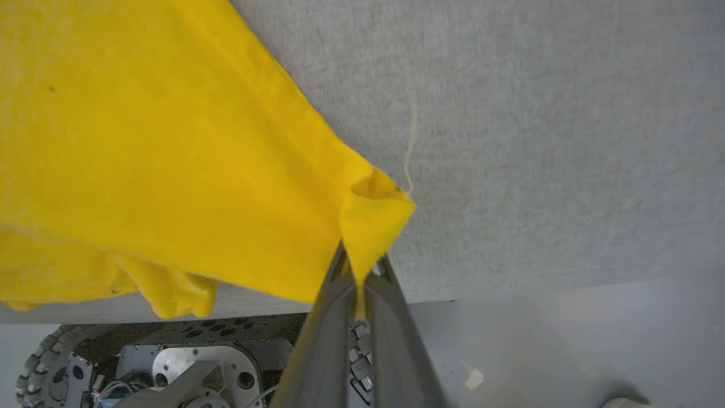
the spot at pixel [541, 73] range from camera: 12.5 centimetres
3D dist the spot at pixel [231, 54] to the spot at pixel [271, 214]: 7.7 centimetres
the spot at pixel [541, 73] distance from the spot at pixel [458, 262]: 9.7 centimetres
